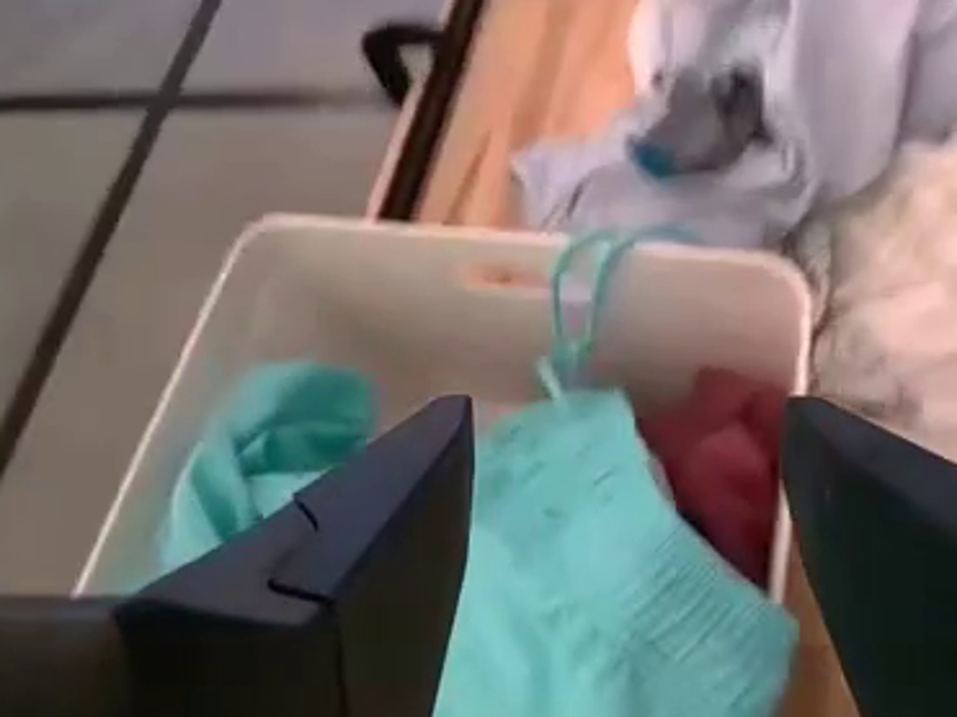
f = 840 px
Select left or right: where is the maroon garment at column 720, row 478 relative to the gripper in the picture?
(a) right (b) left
(a) right
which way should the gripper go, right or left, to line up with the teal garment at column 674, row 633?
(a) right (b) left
(a) right
